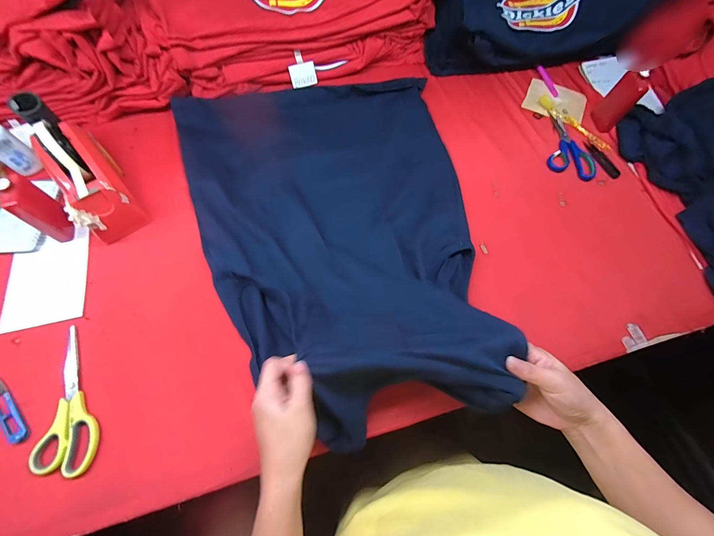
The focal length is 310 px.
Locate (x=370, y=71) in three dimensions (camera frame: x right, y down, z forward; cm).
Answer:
(3.1, -44.5, 70.6)

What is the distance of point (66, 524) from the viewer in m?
0.355

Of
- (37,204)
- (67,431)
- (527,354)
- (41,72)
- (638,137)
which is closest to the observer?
(527,354)

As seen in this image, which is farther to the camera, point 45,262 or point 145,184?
point 145,184

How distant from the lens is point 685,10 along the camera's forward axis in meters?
0.620

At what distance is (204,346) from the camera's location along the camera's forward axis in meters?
0.444

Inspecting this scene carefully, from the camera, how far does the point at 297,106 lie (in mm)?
644

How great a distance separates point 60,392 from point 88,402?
4.1cm

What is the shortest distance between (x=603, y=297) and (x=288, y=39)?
0.735 meters

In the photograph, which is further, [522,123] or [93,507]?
[522,123]

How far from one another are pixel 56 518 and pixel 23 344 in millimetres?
232

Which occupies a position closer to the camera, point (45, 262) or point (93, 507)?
point (93, 507)

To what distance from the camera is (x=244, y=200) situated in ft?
1.687

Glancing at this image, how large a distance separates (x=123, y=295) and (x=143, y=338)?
81mm

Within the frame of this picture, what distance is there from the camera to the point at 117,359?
433mm

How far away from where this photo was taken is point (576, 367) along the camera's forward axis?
0.463 m

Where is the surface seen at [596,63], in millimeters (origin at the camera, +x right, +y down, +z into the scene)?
(550, -470, 717)

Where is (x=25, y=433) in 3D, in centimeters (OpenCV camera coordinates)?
(-41.8, 20.9, 39.3)

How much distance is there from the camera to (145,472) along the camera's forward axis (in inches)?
15.01

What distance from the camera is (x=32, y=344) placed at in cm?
43.5

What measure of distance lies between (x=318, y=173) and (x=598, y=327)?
20.55 inches

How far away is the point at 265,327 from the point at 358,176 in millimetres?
309

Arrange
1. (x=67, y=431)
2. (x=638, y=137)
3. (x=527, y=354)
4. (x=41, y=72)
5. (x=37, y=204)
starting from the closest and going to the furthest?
(x=527, y=354)
(x=67, y=431)
(x=37, y=204)
(x=41, y=72)
(x=638, y=137)
